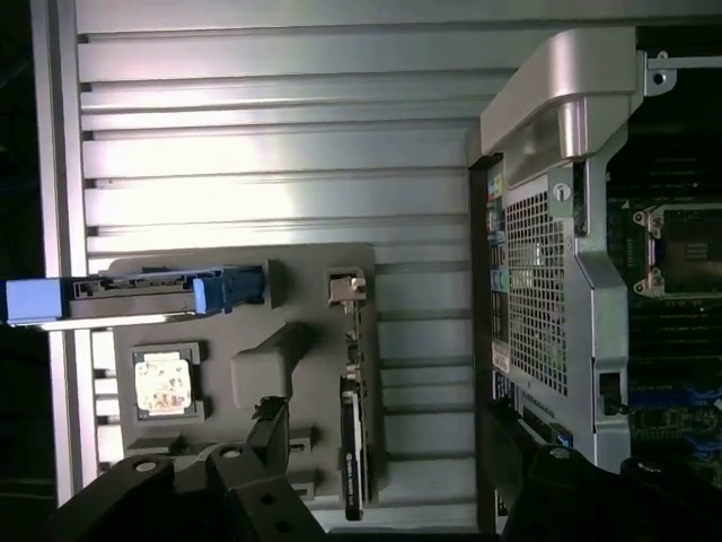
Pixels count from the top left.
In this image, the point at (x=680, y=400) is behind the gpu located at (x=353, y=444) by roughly 6 centimeters.
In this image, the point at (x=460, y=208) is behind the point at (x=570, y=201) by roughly 15 centimeters.
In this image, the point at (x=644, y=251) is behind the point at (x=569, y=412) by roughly 12 centimeters.
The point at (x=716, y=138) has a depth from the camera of 34 centimeters.
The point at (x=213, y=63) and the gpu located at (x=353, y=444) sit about 31 centimeters from each other.
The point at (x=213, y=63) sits 36 centimeters from the camera.
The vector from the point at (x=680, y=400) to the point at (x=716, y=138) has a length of 21 centimeters.
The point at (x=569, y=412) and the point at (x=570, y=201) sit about 11 centimeters from each other.
